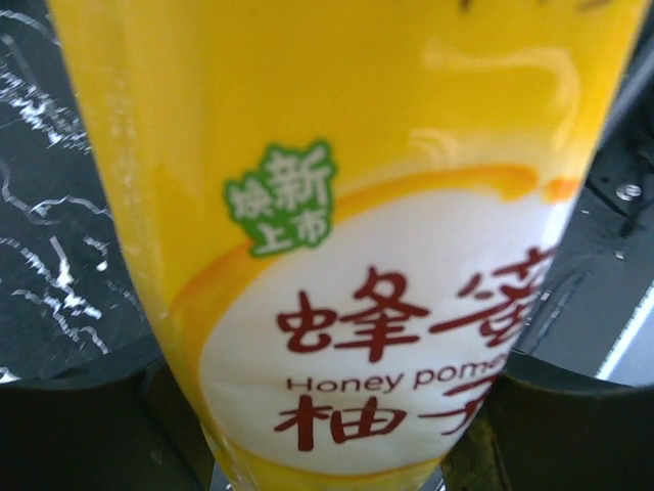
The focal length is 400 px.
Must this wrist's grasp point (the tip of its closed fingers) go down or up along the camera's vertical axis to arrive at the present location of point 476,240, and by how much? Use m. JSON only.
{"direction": "up", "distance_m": 0.020}

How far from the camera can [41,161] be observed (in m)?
0.28

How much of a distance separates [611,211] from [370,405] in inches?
14.42

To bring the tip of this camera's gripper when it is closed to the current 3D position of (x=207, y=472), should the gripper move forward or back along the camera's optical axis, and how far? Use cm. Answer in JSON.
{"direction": "back", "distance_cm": 3.9}

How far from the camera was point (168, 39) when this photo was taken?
0.139ft

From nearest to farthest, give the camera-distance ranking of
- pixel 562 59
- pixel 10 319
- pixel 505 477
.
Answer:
1. pixel 562 59
2. pixel 505 477
3. pixel 10 319

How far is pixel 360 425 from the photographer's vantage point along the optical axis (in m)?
0.07

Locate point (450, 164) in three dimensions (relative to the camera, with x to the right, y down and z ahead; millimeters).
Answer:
(15, -10, 48)

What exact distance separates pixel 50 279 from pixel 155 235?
0.28m

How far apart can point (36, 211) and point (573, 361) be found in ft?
1.40

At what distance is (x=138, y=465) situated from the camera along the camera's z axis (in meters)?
0.07

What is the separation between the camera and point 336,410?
65 millimetres

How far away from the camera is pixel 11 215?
0.900ft

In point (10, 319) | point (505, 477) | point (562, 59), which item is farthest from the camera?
point (10, 319)

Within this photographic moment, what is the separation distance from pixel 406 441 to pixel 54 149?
0.31m

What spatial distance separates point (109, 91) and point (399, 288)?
0.04 meters

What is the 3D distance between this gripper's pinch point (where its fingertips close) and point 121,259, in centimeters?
19.9

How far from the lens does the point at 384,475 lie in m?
0.07

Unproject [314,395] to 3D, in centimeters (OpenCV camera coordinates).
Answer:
(-0.2, 2.3, 6.3)

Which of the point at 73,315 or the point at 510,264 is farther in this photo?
the point at 73,315

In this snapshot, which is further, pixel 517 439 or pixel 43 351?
pixel 43 351

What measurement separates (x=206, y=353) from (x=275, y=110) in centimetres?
3.9

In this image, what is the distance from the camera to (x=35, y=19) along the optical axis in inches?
11.20

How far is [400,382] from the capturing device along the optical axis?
6.3cm

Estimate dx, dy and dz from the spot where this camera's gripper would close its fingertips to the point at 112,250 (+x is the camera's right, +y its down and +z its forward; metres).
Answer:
(-0.152, -0.019, 0.133)

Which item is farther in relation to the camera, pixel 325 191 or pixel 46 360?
pixel 46 360

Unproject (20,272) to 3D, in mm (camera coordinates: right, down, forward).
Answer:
(-213, 16, 273)
